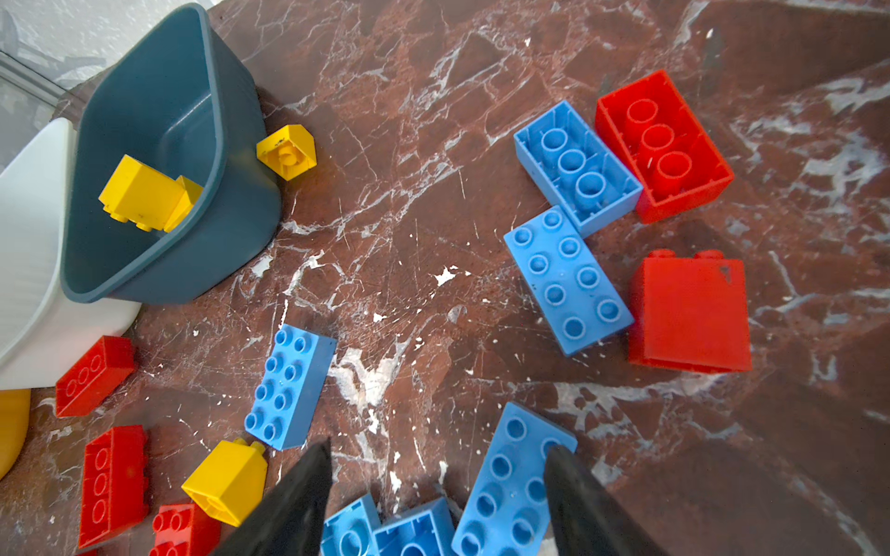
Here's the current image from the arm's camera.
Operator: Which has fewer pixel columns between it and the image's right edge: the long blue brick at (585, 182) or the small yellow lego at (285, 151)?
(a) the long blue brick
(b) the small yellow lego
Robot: a
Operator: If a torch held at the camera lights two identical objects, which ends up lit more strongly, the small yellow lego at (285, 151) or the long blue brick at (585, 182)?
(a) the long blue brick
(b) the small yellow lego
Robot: a
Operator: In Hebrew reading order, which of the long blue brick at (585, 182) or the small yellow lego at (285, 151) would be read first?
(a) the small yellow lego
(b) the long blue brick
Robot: b
